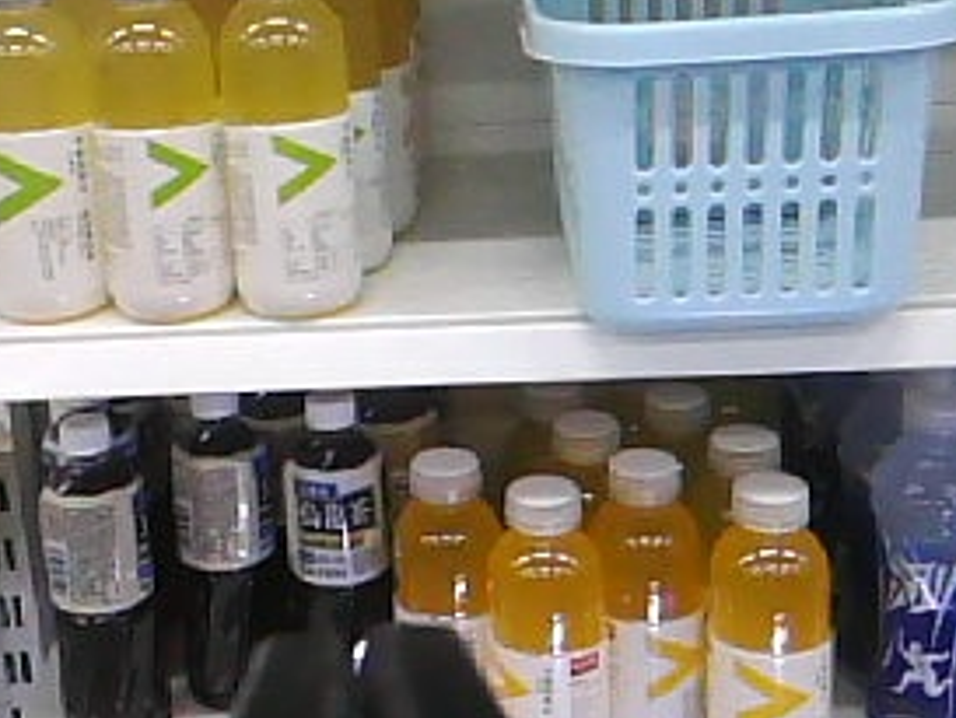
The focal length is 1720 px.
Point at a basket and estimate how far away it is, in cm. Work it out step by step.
Pixel: (737, 75)
Opposite edges: (556, 108), (933, 79)
Size in the image = sqrt((933 - 556)^2 + (108 - 79)^2) = 378 px
Actual size: about 16.4 cm
Depth = focal length * actual size / size in the image = 1720 * 16.4 / 378 = 74.6 cm
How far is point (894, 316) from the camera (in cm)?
83.0
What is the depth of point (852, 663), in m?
1.055
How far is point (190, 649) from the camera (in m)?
1.076
